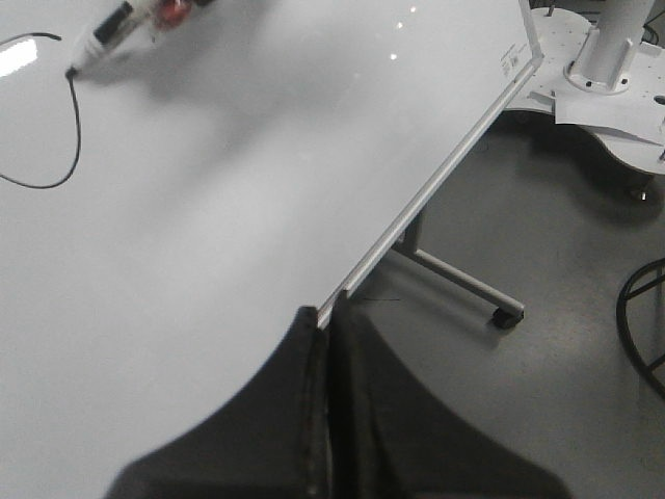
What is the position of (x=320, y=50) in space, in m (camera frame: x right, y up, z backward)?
(-0.011, 0.148, -0.430)

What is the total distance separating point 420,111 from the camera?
525 millimetres

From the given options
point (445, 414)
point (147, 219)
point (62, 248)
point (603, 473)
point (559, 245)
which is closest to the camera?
point (445, 414)

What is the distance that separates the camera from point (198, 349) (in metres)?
0.378

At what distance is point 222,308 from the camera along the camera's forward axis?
38.9 cm

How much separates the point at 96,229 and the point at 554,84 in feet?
5.720

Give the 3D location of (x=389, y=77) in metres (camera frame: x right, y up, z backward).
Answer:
(0.053, 0.142, -0.486)

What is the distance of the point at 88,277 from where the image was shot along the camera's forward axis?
32.4 cm

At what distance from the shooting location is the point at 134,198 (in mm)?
340

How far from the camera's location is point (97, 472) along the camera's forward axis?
1.100ft

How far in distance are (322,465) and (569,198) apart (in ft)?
5.706

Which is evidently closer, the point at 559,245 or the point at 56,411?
the point at 56,411

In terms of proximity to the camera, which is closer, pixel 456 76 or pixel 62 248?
pixel 62 248

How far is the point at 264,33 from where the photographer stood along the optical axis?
39.5 cm

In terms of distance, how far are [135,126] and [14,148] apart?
7.2cm

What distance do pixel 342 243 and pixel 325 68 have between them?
155mm

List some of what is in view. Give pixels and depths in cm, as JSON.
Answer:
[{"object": "wheeled stand leg", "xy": [461, 283], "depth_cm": 137.1}]

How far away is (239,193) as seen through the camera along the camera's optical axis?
392mm
